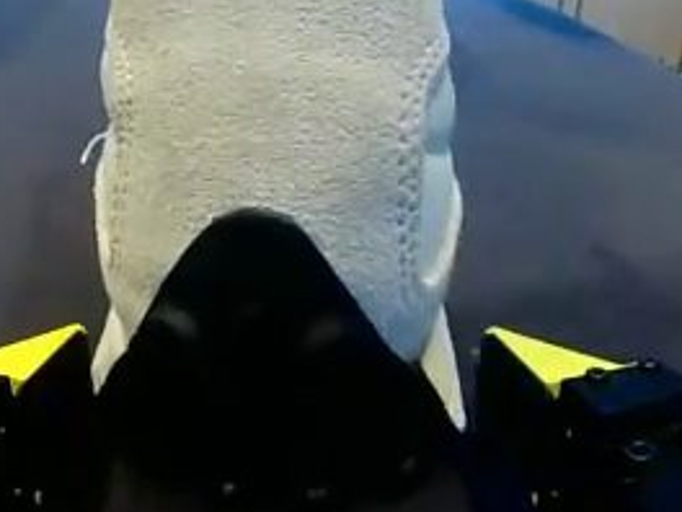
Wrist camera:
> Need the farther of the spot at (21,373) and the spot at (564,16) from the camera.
The spot at (564,16)
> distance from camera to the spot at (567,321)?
6.4 inches
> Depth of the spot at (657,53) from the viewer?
94.1 inches
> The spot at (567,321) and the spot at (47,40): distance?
15.8 inches
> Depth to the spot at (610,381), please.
3.1 inches
